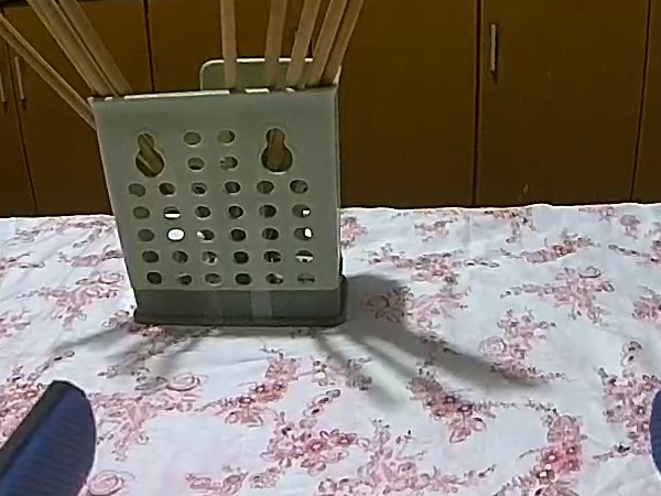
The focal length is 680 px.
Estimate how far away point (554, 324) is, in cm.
39.1
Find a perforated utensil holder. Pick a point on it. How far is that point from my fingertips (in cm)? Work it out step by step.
Where the fingertips would meet: at (380, 387), depth ≈ 12.9 cm
Perforated utensil holder: at (223, 185), depth ≈ 35.6 cm
Ahead = object depth − fingertip depth = 35.6 − 12.9 = 22.7 cm
Right of the fingertips ≈ -8.2 cm
Down from the fingertips ≈ -4.5 cm
Total distance = √(ahead² + right² + down²) = √(22.7² + (-8.2)² + (-4.5)²) = 24.6 cm
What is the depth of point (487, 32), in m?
1.49
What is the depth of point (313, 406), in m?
0.33
